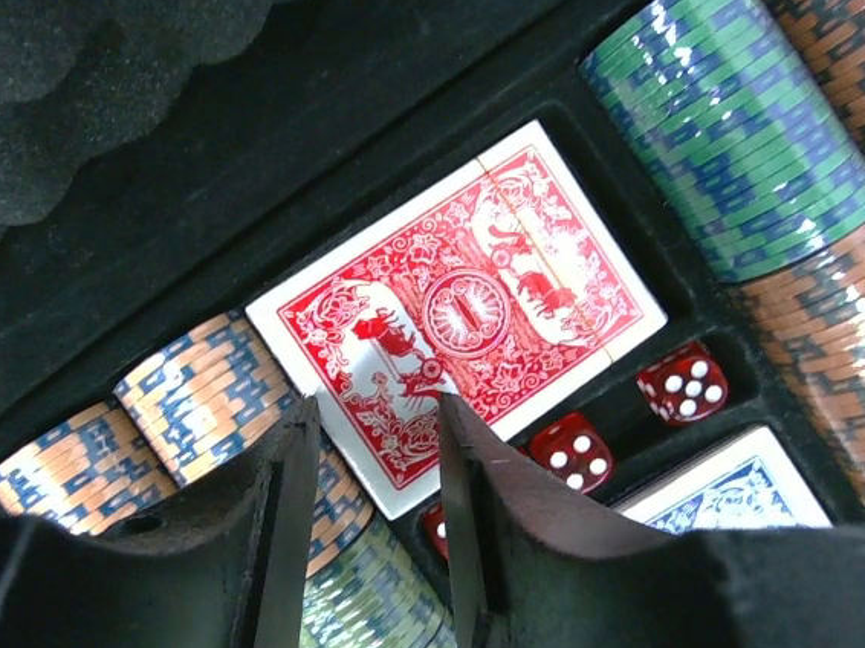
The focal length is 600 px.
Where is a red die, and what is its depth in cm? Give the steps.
Pixel: (567, 450)
Endpoints: (550, 426), (596, 485)
Apparent size = sqrt((596 - 550)**2 + (485 - 426)**2) = 75 px
Actual size ~ 2.1 cm
Distance = focal length * actual size / apparent size = 600 * 2.1 / 75 = 16.8 cm
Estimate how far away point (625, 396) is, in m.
0.166
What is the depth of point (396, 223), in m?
0.152
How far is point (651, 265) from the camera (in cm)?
16.1
